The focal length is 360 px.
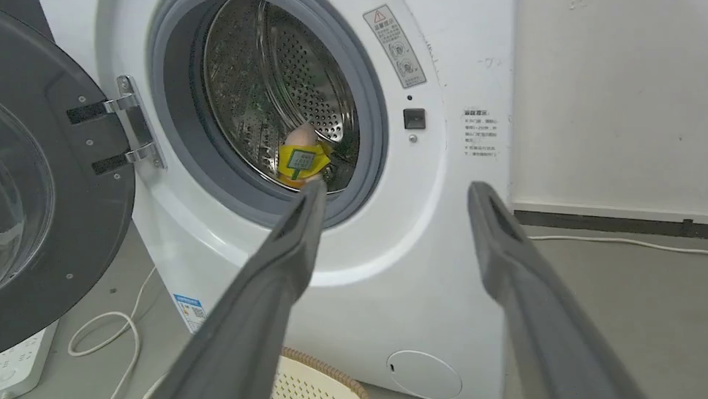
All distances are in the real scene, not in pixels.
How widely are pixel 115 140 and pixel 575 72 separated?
841 millimetres

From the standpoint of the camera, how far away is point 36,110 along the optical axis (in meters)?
0.450

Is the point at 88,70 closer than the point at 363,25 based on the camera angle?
No

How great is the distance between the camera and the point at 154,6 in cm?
42.9

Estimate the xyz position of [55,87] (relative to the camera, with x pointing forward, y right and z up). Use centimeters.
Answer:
(45.3, -37.0, 13.9)

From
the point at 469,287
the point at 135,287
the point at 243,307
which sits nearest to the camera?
the point at 243,307

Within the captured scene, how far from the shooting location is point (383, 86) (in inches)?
14.11

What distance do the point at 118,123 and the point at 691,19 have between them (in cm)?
98.7

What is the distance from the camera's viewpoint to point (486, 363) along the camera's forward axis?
0.478m

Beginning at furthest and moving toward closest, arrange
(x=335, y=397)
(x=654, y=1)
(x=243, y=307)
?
(x=654, y=1) → (x=335, y=397) → (x=243, y=307)

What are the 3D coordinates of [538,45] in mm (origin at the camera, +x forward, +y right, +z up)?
(705, 392, 329)

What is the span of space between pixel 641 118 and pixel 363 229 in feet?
2.202

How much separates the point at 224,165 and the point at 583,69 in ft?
2.388

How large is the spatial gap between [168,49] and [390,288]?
0.417m

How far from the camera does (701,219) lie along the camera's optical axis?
2.380ft

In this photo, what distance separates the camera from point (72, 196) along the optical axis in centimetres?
50.1

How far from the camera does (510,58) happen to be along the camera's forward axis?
278mm

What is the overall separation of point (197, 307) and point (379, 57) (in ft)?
1.965

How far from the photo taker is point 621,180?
30.32 inches

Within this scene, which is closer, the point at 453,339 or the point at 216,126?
the point at 453,339

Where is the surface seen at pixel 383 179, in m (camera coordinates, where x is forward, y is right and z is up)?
(0.417, 0.034, 0.025)

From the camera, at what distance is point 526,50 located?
2.337ft

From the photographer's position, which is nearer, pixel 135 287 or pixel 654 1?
pixel 654 1
